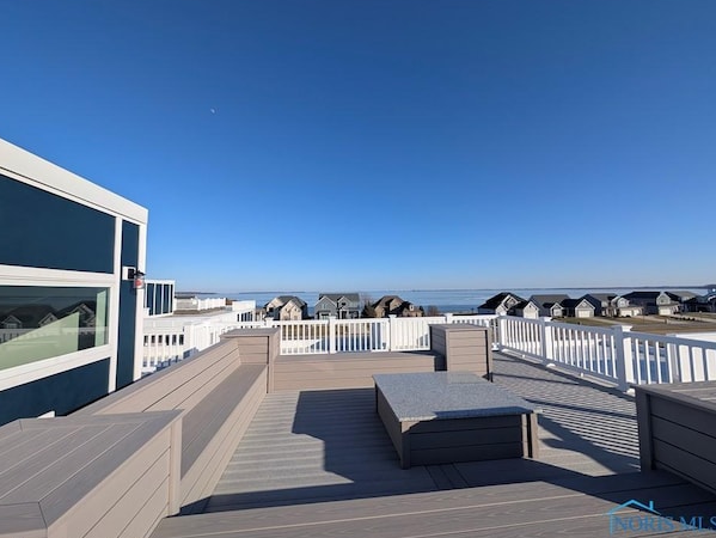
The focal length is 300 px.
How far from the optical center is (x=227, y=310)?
44.5 ft

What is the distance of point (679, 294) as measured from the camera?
43151mm

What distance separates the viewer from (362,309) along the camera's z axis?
29.5 m

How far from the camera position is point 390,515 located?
1269mm

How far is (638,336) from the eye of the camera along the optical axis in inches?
152

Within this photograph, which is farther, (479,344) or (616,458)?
(479,344)

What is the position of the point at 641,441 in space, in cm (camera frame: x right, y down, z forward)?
(158, 96, 171)

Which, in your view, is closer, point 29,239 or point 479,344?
point 29,239

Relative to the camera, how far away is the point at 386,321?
580 cm

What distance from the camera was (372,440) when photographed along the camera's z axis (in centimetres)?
274

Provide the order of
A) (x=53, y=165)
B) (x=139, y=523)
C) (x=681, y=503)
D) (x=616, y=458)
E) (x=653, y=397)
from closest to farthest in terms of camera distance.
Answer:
(x=139, y=523)
(x=681, y=503)
(x=653, y=397)
(x=616, y=458)
(x=53, y=165)

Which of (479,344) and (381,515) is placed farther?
(479,344)

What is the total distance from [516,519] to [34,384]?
3839 mm

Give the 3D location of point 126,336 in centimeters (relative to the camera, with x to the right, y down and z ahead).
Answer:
(-315, 91, 404)

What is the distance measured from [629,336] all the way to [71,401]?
21.5ft

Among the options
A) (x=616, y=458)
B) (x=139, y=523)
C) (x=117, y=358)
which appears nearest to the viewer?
(x=139, y=523)

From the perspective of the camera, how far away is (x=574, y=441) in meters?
2.61

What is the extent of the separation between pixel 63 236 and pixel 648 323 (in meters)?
37.1

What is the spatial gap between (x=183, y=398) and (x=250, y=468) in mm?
793

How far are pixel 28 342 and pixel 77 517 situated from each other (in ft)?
9.55

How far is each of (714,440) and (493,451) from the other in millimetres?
1285

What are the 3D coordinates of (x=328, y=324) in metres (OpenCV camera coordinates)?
(-0.56, 1.03, 5.61)

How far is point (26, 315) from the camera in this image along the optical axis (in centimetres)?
261
